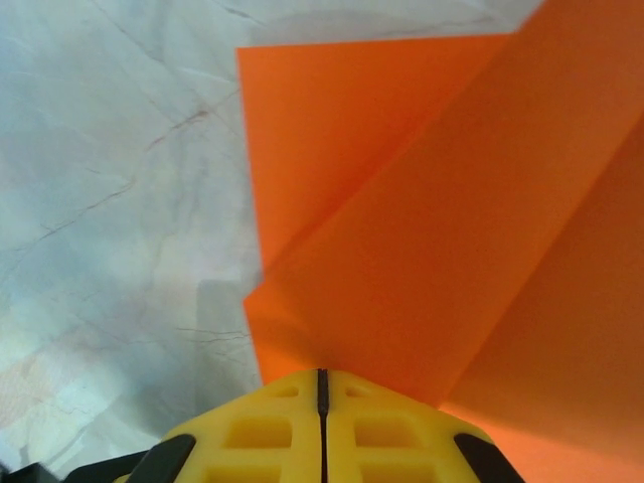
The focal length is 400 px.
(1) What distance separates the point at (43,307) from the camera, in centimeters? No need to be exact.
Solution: ~18 cm
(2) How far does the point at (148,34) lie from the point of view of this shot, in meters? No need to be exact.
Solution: ~0.09 m
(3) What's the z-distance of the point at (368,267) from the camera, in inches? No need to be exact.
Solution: ~3 in
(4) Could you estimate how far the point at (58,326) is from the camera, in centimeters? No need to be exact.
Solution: ~18 cm
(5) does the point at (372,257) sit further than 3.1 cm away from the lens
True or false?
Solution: true
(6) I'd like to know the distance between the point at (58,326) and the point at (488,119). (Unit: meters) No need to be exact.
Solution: ~0.20 m
